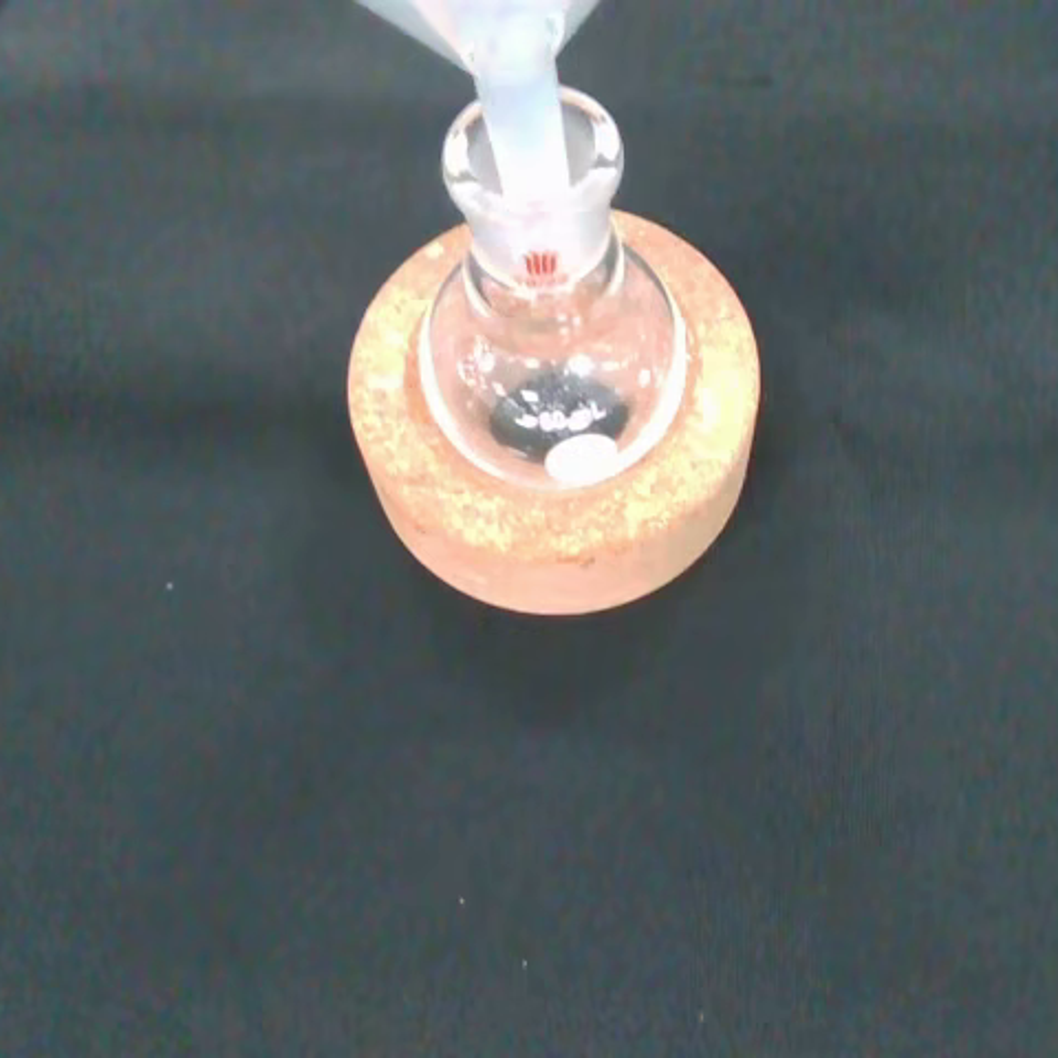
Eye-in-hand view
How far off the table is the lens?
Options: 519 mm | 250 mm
250 mm
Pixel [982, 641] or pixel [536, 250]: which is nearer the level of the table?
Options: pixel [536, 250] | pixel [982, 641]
pixel [982, 641]
